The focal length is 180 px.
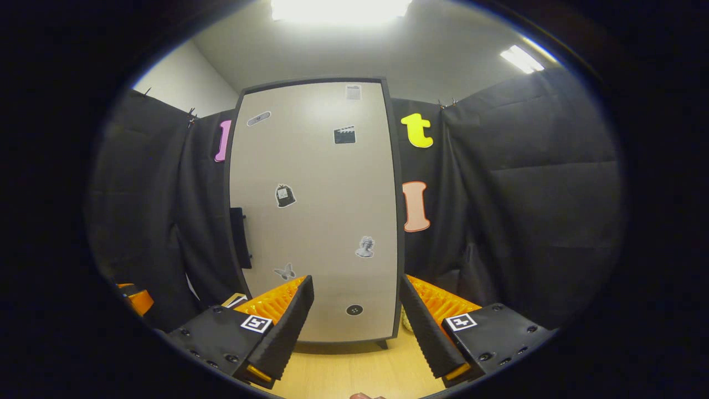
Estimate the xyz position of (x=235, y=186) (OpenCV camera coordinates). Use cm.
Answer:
(-26.5, -4.3, 32.6)

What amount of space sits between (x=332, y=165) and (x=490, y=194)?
0.661m

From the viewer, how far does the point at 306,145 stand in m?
0.337

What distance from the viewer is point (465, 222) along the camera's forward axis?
74.9cm

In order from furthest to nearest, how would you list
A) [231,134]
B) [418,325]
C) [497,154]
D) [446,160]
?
[446,160]
[497,154]
[231,134]
[418,325]

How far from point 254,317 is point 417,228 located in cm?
103.0

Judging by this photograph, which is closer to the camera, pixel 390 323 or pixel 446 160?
pixel 390 323

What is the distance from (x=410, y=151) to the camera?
1.005 meters

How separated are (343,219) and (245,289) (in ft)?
1.047

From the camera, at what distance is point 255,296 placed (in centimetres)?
32.8

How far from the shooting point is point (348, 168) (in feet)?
1.121

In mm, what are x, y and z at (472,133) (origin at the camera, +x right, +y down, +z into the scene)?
(554, -379, 648)

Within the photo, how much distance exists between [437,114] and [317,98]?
3.158ft

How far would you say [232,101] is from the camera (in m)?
2.090

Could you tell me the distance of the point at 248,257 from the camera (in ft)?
1.000

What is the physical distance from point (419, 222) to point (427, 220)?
0.049 meters

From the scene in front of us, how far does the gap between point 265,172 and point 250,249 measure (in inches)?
7.52

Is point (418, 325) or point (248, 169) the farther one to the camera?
point (248, 169)

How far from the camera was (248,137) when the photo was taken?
32.7 centimetres

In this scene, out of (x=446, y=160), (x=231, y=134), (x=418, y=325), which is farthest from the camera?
(x=446, y=160)

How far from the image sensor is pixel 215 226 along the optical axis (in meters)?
0.809

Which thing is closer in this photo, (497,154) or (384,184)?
(384,184)

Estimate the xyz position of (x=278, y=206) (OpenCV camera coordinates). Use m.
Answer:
(-0.156, 0.006, 0.335)
